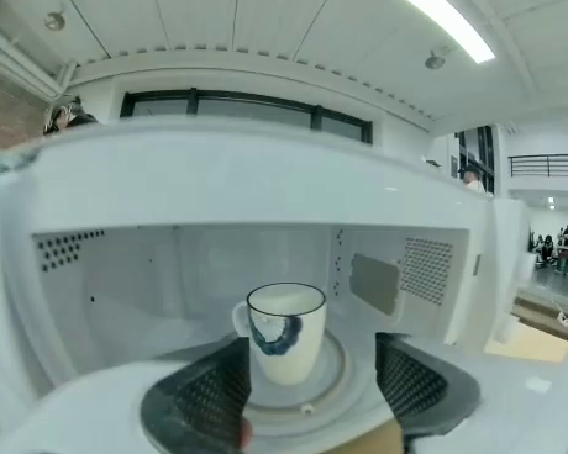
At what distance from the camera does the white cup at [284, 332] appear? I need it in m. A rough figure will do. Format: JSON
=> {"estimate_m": 0.14}
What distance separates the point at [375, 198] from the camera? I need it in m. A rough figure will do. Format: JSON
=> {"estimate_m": 0.08}
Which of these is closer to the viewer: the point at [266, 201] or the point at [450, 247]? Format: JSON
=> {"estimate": "point at [266, 201]"}
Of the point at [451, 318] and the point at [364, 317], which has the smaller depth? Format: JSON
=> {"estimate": "point at [451, 318]"}
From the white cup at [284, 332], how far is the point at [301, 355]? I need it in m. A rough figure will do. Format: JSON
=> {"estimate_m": 0.04}
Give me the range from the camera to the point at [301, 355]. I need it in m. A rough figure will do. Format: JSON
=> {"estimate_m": 0.14}
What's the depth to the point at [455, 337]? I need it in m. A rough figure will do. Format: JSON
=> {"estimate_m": 0.13}
